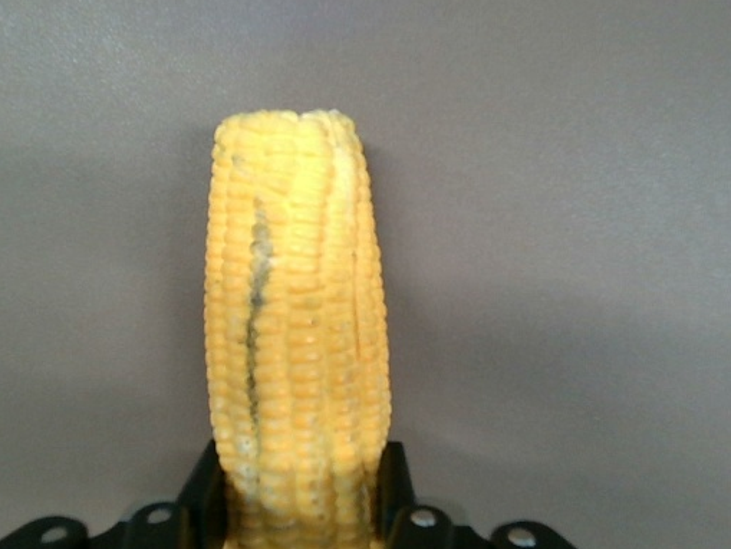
distance camera the spot at pixel x=145, y=528
a. 11 mm
b. 111 mm
c. 24 mm
d. 52 mm
b
Find the depth of the corn at x=296, y=341.
a. 76 mm
b. 365 mm
c. 128 mm
d. 216 mm
c
Let me know the depth of the spot at pixel x=417, y=354.
a. 86 mm
b. 174 mm
b
Range to the spot at pixel x=644, y=493?
a. 189 mm
b. 318 mm
a
how far is the spot at pixel x=362, y=180 from the corn at x=296, y=341 in real life
a. 12 mm
b. 43 mm
c. 22 mm
b
What depth would a depth sensor at the camera report for the spot at pixel x=168, y=416?
a. 256 mm
b. 112 mm
c. 388 mm
d. 170 mm
d
How far is the spot at pixel x=92, y=142 from where the picture was taken?
a. 548 mm
b. 1027 mm
c. 292 mm
d. 156 mm
d
